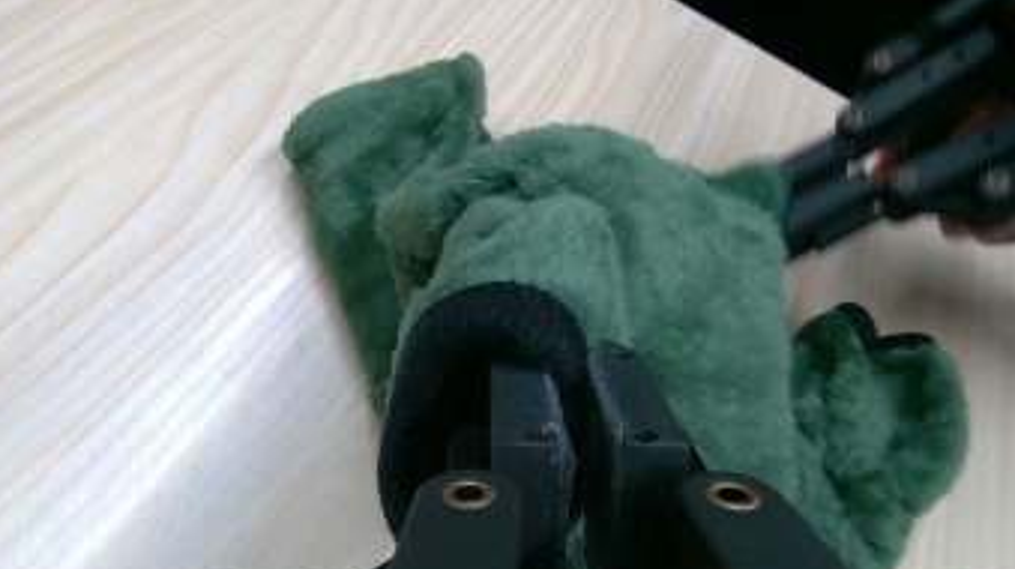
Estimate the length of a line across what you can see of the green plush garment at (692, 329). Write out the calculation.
Physical size ≈ 24.0 cm
Edges: (304, 189), (966, 428)
Size in the image = √((966 - 304)² + (428 - 189)²) = 704 px
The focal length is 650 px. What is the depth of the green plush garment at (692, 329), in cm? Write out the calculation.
Depth = focal length · physical size / size in the image = 650 · 24.0 / 704 = 22.2 cm
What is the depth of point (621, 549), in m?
0.079
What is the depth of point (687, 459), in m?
0.077
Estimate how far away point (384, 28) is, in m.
0.288
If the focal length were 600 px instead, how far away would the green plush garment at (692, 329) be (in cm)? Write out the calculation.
Depth = focal length · physical size / size in the image = 600 · 24.0 / 704 = 20.5 cm
